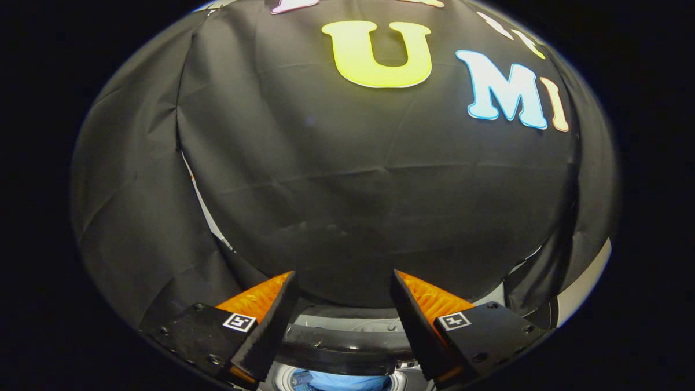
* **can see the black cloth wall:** YES
